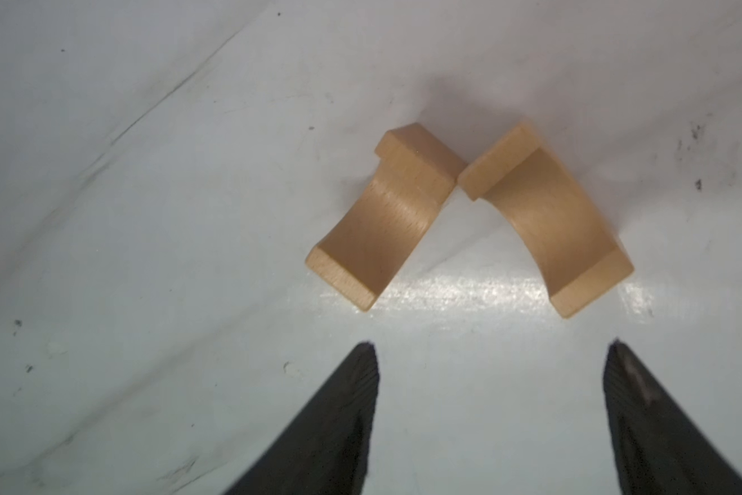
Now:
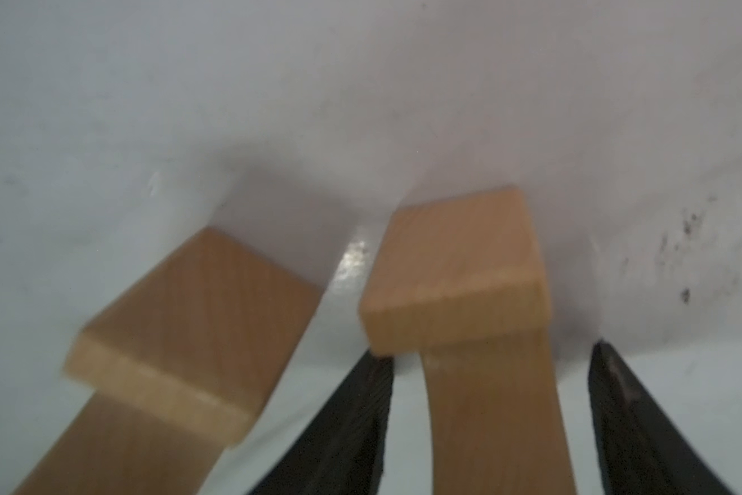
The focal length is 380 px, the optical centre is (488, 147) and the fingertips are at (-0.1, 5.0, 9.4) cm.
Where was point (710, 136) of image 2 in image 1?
[702, 73]
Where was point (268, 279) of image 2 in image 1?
[445, 149]
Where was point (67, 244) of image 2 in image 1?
[345, 130]
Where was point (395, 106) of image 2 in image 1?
[519, 54]
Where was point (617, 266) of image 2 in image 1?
[649, 160]
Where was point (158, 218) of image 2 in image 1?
[391, 118]
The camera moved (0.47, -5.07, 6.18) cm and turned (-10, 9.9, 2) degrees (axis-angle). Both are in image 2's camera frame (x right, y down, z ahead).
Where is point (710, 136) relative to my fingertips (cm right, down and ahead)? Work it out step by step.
In image 1: (702, 73)
Lens distortion: small
Without the rotation = (702, 73) rotated by (10, -9.9, -2) degrees = (627, 3)
Parallax in y = 3 - 136 = -133 px
Pixels from centre = 3 - 147 = -144 px
Depth = (focal length × move down - pixels from centre × move ahead) / parallax = (380 × (-5.07) - (-144) × 6.18) / (-133) = (-1926.6 - (-889.92)) / (-133) = -1036.68 / (-133) = 7.8 cm
Right of the camera = (x - centre x) × depth / focal length = (710 - 488) × 7.8 / 380 = 4.6 cm
Down from the camera = (y - centre y) × depth / focal length = (136 - 147) × 7.8 / 380 = -0.2 cm
Offset = (right, down, depth) - fingertips = (4.6, -0.2, 7.8) - (-0.1, 5.0, 9.4) = (4.7, -5.2, -1.6) cm
Between the fingers? no
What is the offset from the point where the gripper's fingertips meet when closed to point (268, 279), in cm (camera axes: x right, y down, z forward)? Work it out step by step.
In image 1: (445, 149)
Lens distortion: small
Without the rotation = (445, 149) rotated by (10, -9.9, -2) degrees = (374, 84)
Parallax in y = 84 - 279 = -195 px
Pixels from centre = 84 - 147 = -63 px
Depth = (focal length × move down - pixels from centre × move ahead) / parallax = (380 × (-5.07) - (-63) × 6.18) / (-195) = (-1926.6 - (-389.34)) / (-195) = -1537.26 / (-195) = 7.9 cm
Right of the camera = (x - centre x) × depth / focal length = (268 - 488) × 7.9 / 380 = -4.6 cm
Down from the camera = (y - centre y) × depth / focal length = (279 - 147) × 7.9 / 380 = 2.7 cm
Offset = (right, down, depth) - fingertips = (-4.6, 2.7, 7.9) - (-0.1, 5.0, 9.4) = (-4.5, -2.3, -1.5) cm
Between the fingers? no
